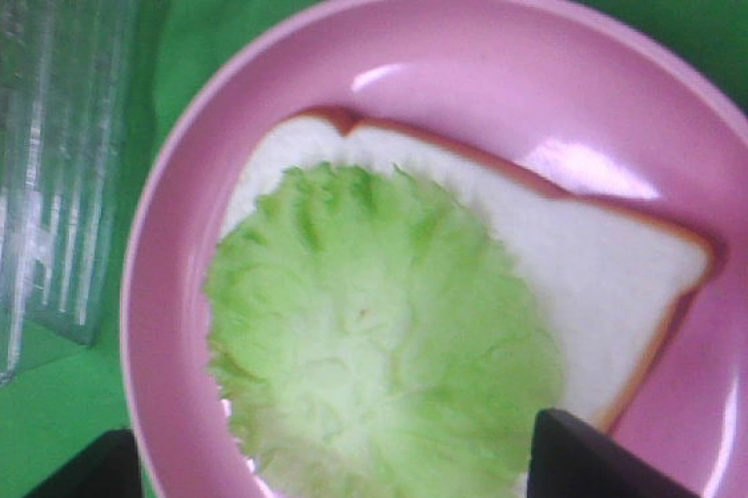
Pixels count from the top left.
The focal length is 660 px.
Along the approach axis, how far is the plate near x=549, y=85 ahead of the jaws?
Around 0.079 meters.
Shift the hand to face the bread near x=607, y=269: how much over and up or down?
0.069 meters right, then 0.021 meters up.
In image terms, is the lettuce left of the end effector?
Nope.
